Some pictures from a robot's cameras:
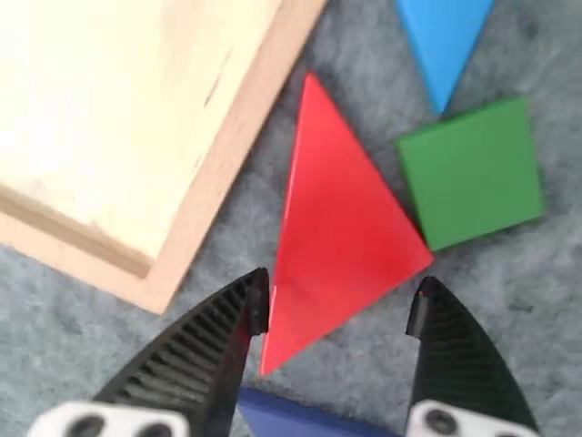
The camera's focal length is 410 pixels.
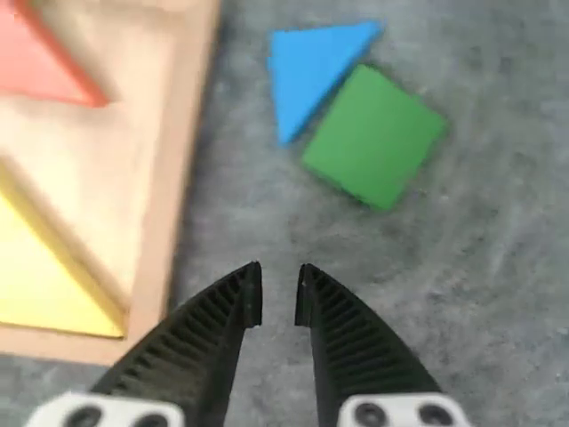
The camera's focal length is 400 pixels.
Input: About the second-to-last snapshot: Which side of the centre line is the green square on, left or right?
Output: right
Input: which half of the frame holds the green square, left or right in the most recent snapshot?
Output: right
